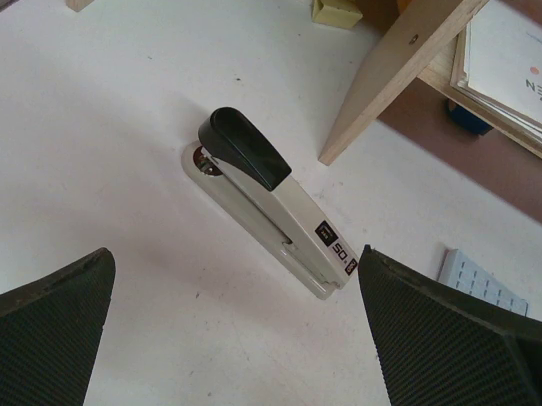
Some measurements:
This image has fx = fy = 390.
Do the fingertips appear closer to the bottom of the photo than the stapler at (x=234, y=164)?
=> yes
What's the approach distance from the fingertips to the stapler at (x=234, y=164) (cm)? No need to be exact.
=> 11 cm
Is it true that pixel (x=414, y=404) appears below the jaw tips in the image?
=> yes
